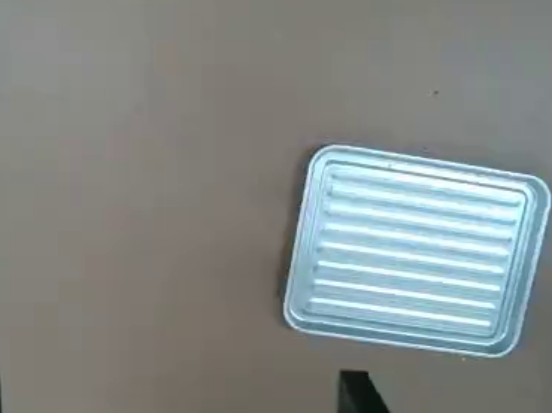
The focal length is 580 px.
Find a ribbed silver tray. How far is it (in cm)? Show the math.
Position in the image: (418, 249)
Endpoints: (298, 234), (535, 272)
Size in the image = √((535 - 298)² + (272 - 234)²) = 240 px
Actual size ≈ 25.7 cm
Distance = focal length × actual size / size in the image = 580 × 25.7 / 240 = 62.1 cm
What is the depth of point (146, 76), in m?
0.576
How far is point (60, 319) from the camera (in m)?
0.607
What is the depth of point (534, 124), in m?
0.596
